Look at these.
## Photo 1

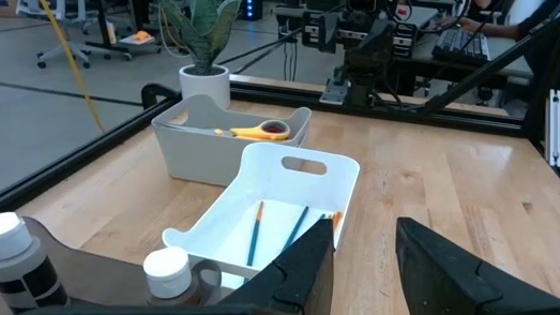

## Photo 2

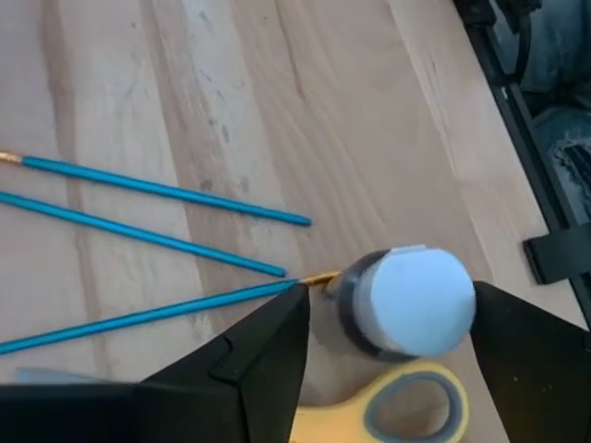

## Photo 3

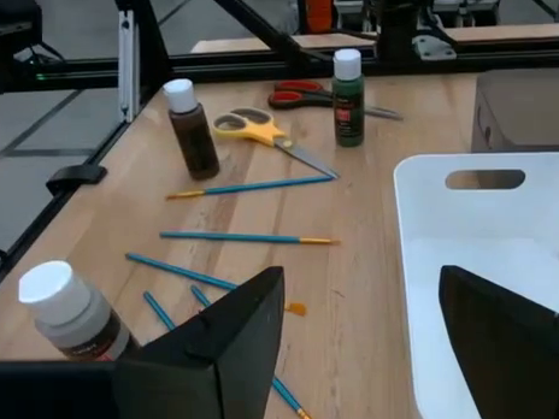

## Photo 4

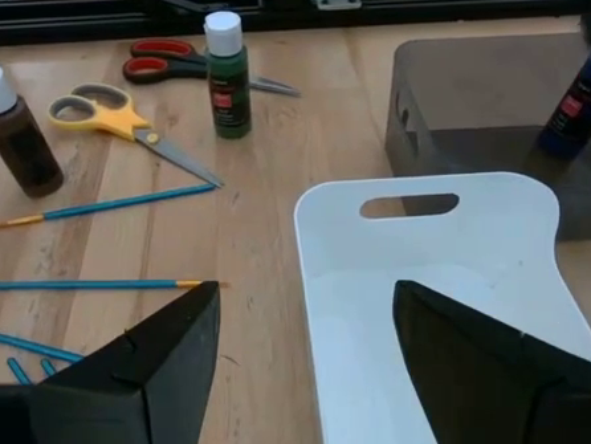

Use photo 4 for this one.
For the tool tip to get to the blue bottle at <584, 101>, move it 9 inches to the right, 1 inch up and 9 inches forward.
